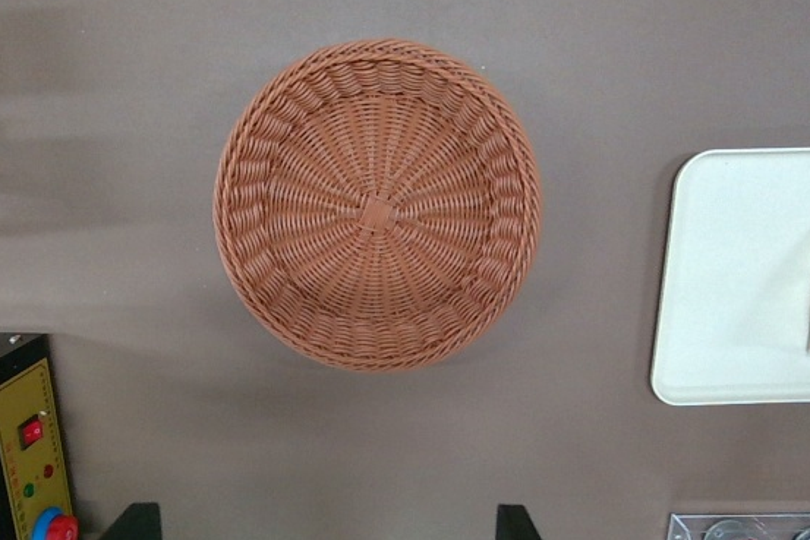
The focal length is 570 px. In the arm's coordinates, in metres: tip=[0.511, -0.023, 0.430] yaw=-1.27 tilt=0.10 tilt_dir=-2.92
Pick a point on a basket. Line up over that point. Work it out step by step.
Basket: pixel (377, 204)
Spot straight below the gripper: (364, 274)
Gap right in the image ≈ 0.014 m
Gap up in the image ≈ 0.069 m
Image right, in the arm's axes = (cos(yaw), sin(yaw)) = (cos(-1.27), sin(-1.27)) = (0.296, -0.955)
Image up, in the arm's axes = (-sin(yaw), cos(yaw)) = (0.955, 0.296)
Move = gap right × image right + gap up × image up = 0.014 × (0.296, -0.955) + 0.069 × (0.955, 0.296) = (0.070, 0.007) m
Goal = tip + move = (0.511, -0.023) + (0.070, 0.007) = (0.581, -0.016) m
Distance to move = √(0.070² + 0.007²) = 0.070 m
Already lined up (within 0.02 m)? 0.070 ≥ 0.02, so no
